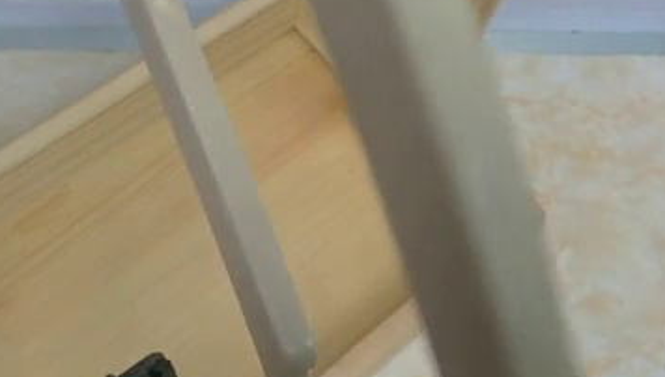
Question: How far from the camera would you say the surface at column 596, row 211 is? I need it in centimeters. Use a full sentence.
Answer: The surface at column 596, row 211 appears at a camera distance of 56.2 centimeters.

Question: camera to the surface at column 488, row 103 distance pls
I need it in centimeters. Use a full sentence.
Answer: Measured from the camera, the surface at column 488, row 103 is 7.7 centimeters away.

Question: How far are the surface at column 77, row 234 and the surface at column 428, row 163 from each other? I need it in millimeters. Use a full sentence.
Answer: The surface at column 428, row 163 lies at a distance from the surface at column 77, row 234 of about 462 millimeters.

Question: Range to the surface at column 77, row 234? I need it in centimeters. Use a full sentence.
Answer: The z-distance from the camera to the surface at column 77, row 234 is 50.5 centimeters.

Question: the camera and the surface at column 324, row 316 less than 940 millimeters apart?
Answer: yes

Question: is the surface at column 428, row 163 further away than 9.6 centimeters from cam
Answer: no

